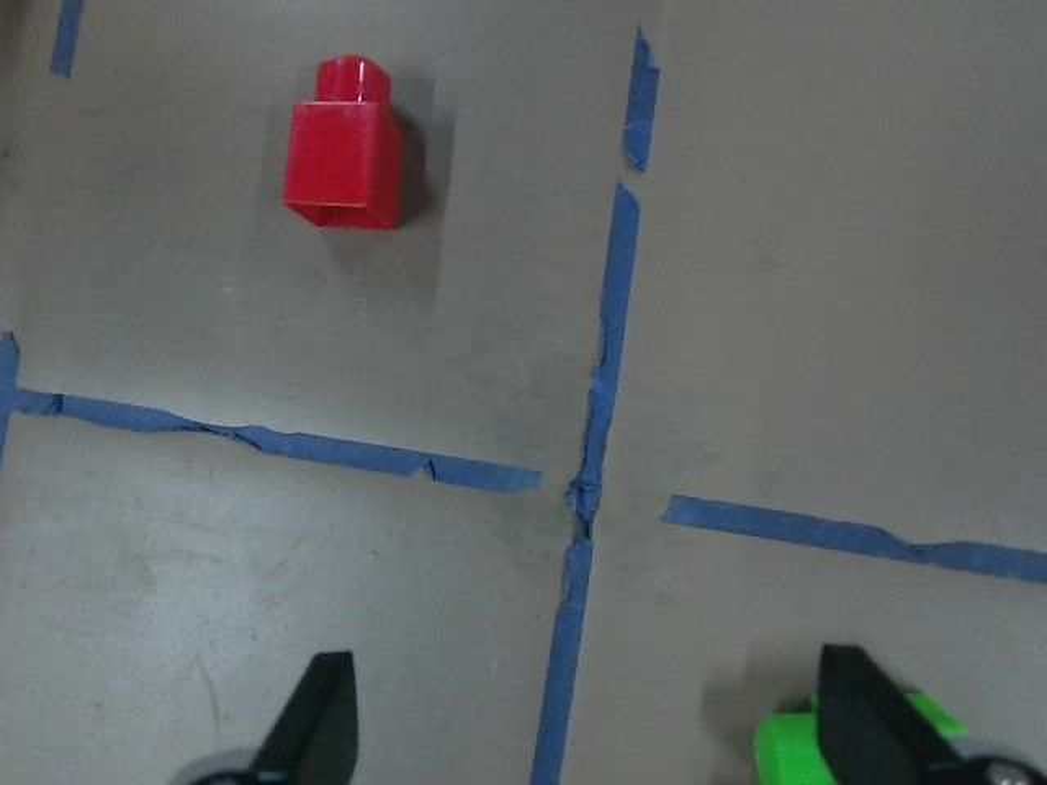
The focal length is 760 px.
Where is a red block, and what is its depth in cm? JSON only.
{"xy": [347, 143], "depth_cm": 26.0}
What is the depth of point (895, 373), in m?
0.261
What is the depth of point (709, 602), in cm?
26.4
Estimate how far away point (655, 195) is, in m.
0.277
